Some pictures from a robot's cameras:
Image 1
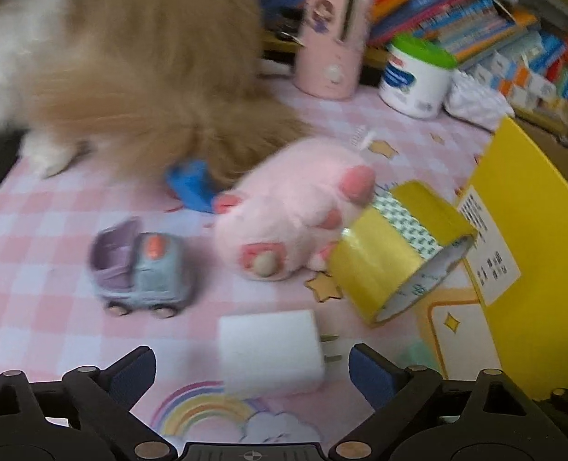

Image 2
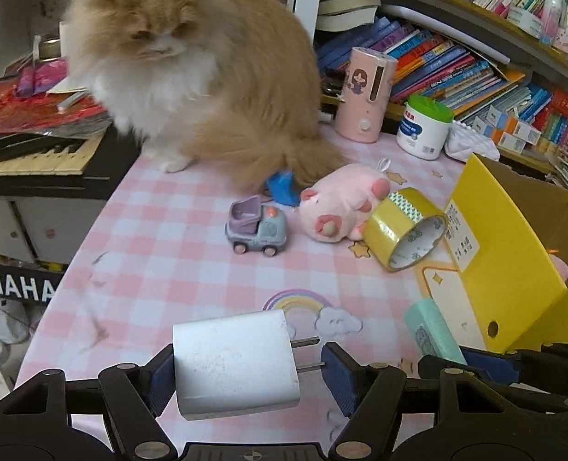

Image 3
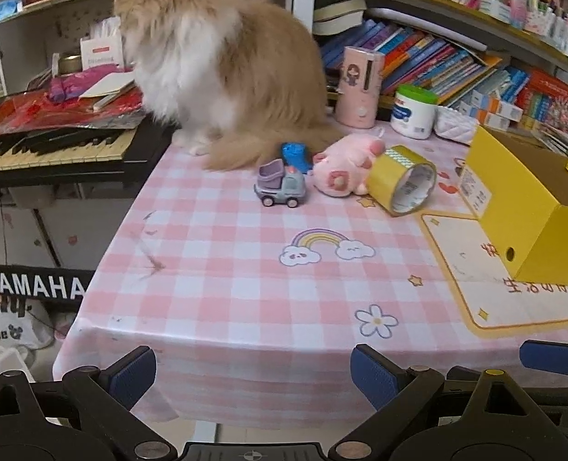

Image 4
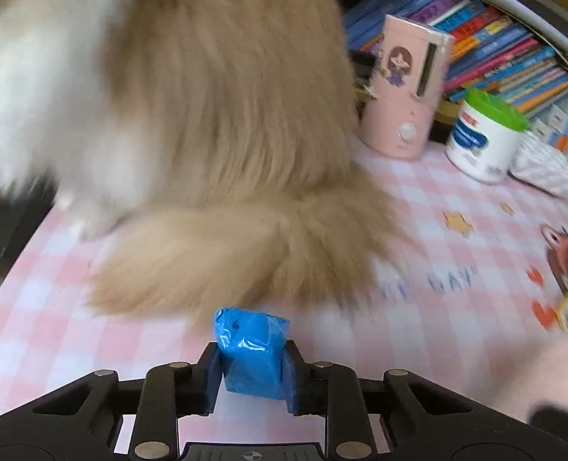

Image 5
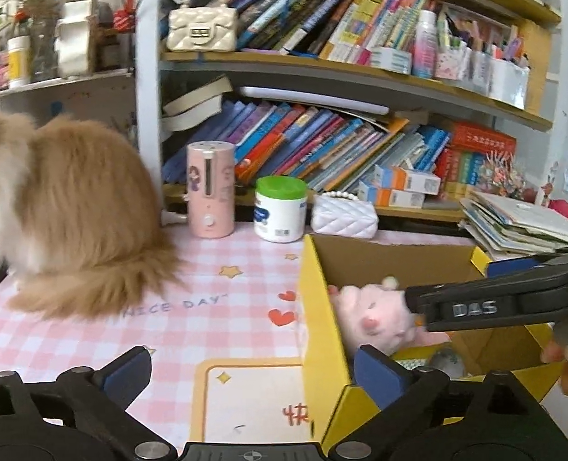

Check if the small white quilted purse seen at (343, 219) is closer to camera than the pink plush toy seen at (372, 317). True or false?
false

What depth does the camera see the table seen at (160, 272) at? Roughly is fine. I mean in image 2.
31 cm

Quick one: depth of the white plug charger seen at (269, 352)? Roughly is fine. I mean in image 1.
16 cm

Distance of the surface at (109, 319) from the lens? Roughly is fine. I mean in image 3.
26 cm

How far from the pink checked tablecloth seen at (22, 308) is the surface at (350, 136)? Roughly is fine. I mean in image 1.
35 cm

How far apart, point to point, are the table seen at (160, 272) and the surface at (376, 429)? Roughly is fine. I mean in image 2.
28 cm

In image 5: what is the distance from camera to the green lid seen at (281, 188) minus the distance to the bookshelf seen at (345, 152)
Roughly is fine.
-14 cm

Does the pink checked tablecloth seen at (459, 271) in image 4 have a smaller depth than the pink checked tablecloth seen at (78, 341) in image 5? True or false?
true

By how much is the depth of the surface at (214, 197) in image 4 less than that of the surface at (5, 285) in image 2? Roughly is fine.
49 cm

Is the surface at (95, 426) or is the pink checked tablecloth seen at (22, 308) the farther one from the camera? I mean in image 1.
the pink checked tablecloth seen at (22, 308)

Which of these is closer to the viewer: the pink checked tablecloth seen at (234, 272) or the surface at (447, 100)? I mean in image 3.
the pink checked tablecloth seen at (234, 272)

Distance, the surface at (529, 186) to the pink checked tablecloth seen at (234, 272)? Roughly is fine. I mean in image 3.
36 cm

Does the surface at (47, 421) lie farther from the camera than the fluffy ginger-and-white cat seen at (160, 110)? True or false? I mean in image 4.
false

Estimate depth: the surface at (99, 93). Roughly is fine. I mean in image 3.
57 cm

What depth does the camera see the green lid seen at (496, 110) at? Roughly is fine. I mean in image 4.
34 cm

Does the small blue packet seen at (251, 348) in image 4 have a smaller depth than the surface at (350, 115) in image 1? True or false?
true

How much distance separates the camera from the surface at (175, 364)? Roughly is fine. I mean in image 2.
12 cm

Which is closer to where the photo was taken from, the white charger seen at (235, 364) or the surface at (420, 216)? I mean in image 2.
the white charger seen at (235, 364)

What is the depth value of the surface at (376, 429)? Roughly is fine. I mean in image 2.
6 cm

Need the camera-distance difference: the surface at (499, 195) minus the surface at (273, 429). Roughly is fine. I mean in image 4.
22 cm

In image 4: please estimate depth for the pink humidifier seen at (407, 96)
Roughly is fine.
34 cm

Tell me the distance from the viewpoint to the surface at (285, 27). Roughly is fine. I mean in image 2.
37 cm

